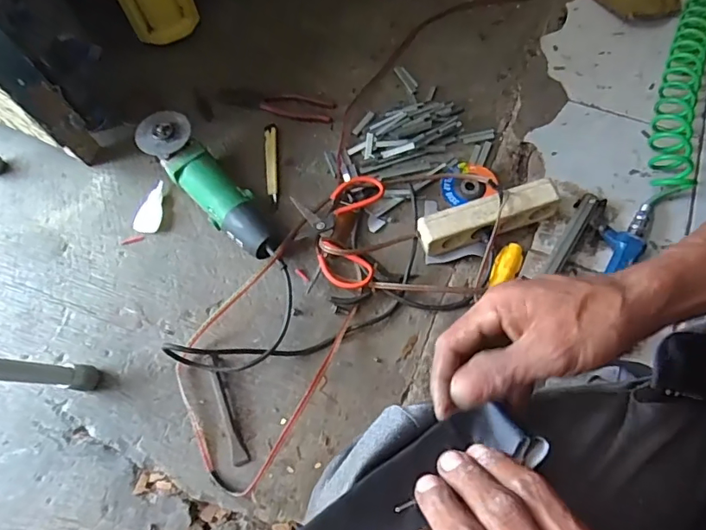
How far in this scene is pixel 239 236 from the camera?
697mm

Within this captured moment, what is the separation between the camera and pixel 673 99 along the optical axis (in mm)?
775

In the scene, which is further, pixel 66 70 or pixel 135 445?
pixel 66 70

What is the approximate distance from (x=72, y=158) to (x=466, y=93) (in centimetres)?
64.6

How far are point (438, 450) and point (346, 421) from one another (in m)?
0.368

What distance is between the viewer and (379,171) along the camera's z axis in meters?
0.773

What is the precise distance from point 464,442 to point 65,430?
1.821ft

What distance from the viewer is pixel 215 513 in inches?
24.37

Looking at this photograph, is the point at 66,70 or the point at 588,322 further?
the point at 66,70

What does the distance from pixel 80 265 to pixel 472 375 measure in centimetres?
64.0

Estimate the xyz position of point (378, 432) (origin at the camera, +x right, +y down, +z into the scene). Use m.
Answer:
(0.016, 0.102, 0.319)

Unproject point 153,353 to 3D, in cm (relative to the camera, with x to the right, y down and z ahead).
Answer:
(-25.9, 11.2, 68.5)

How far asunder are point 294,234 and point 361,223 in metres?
0.100

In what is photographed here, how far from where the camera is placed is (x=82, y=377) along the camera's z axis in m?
0.645

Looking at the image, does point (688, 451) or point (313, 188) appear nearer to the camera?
point (688, 451)

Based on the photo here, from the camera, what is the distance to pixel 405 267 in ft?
2.363

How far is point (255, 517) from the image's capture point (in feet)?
2.022

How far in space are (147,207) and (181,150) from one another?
0.109 meters

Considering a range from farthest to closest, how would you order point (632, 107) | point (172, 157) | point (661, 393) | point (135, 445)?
1. point (632, 107)
2. point (172, 157)
3. point (135, 445)
4. point (661, 393)

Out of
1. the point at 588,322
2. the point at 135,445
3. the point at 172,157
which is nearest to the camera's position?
the point at 588,322

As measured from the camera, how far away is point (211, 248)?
2.414 feet

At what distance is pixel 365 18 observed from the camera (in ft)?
3.059

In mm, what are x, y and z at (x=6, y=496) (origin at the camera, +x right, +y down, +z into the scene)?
(-397, 263, 627)
